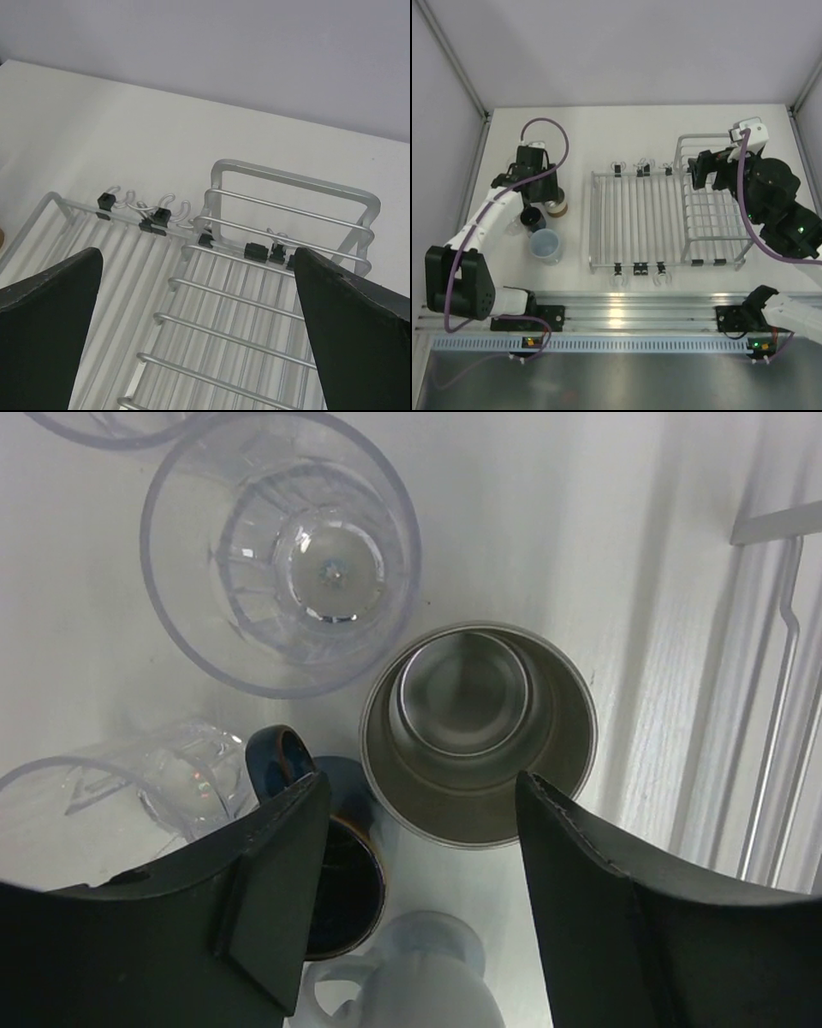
Query: Which is closer to the gripper's fingertips, the upright tan metallic cup at (477,734) or the dark blue mug at (346,864)?
A) the upright tan metallic cup
B) the dark blue mug
Result: B
